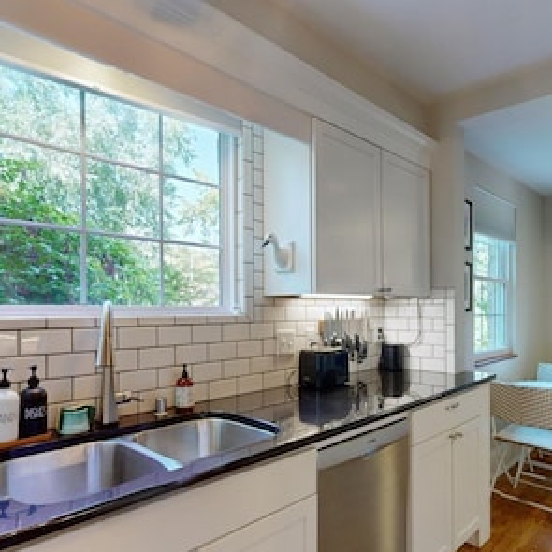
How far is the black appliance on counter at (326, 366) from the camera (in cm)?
210.2
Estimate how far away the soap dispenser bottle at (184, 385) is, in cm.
163.5
